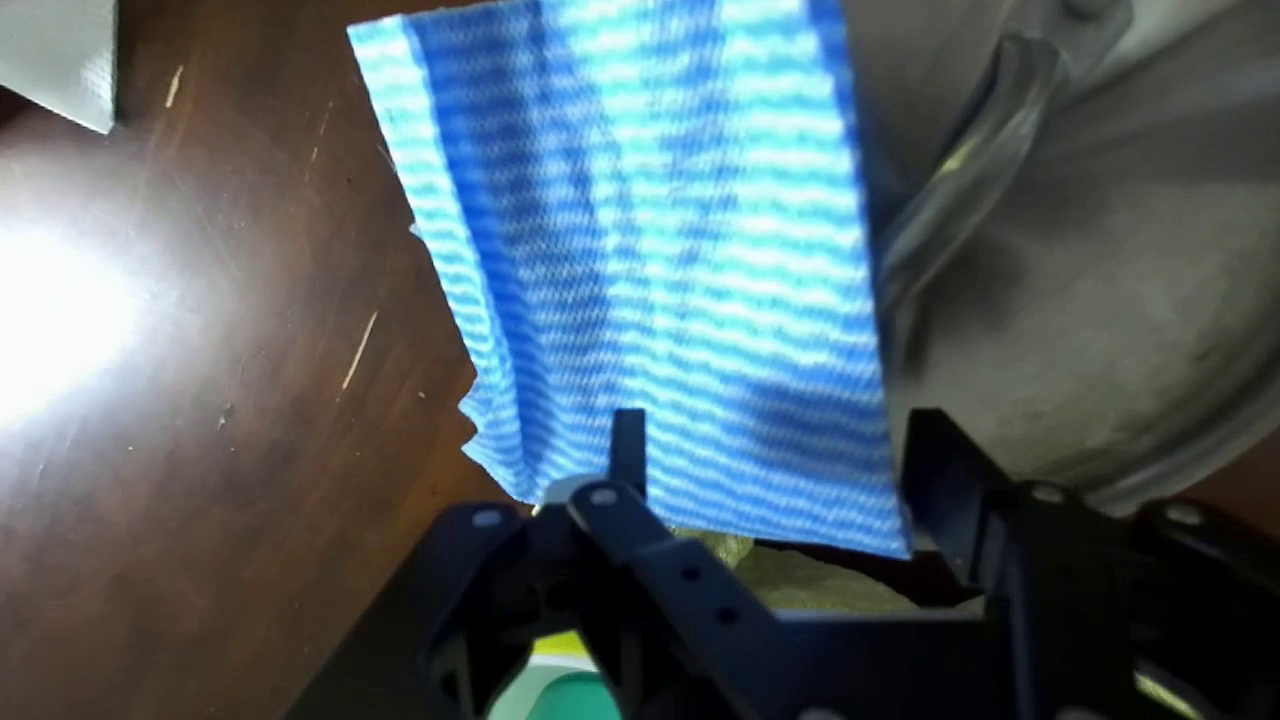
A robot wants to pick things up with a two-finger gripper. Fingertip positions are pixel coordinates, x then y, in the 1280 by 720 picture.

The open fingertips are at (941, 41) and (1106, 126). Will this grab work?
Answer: Yes

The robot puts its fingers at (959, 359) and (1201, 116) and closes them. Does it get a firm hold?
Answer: No

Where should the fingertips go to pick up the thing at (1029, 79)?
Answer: [[852, 279], [1086, 19]]

